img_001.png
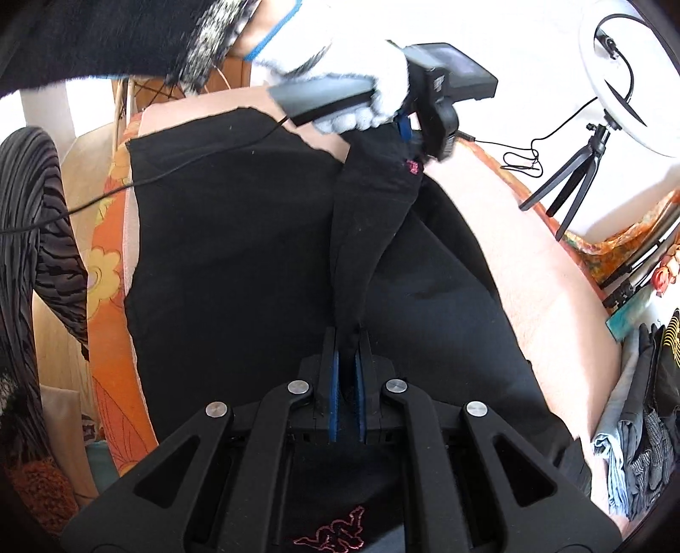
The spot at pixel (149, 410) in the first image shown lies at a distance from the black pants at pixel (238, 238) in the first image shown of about 13 cm.
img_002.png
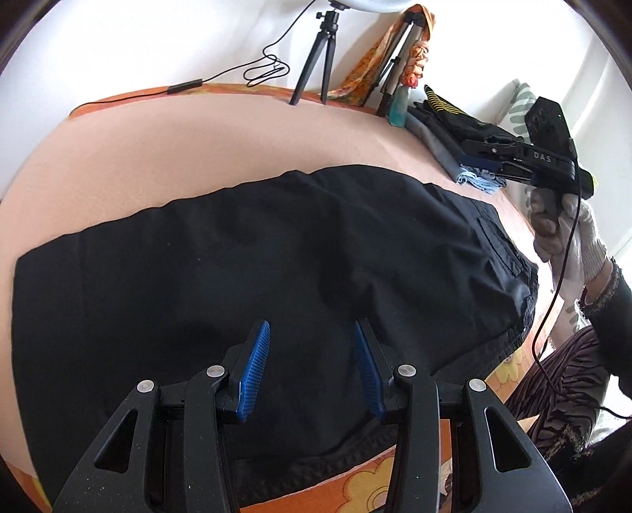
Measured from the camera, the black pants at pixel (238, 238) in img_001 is 17 cm away.
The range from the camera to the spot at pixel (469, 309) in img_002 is 20 cm.
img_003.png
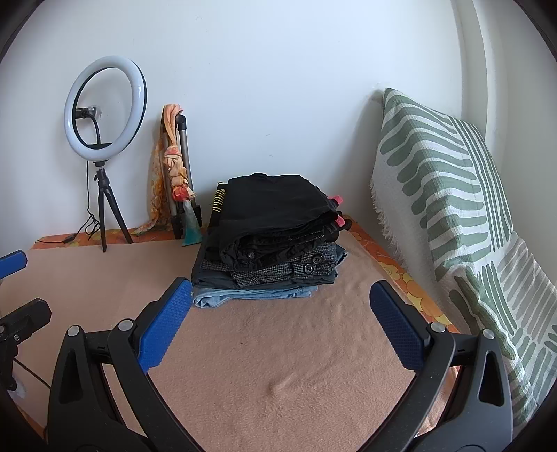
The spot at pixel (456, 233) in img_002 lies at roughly 26 cm from the camera.
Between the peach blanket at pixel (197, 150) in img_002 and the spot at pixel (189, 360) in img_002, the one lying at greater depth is the peach blanket at pixel (197, 150) in img_002.
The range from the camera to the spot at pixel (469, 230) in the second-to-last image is 27 cm.
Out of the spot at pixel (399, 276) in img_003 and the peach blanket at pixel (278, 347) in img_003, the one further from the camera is the spot at pixel (399, 276) in img_003.
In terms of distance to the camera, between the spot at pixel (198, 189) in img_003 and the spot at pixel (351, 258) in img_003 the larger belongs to the spot at pixel (198, 189) in img_003.
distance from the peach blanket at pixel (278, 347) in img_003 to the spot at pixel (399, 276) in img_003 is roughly 30 cm
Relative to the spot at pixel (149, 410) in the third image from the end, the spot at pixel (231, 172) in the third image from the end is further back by 12 cm.
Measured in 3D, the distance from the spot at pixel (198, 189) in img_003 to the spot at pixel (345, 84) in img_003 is 49 cm.
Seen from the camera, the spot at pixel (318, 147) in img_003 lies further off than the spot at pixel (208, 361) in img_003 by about 31 cm.
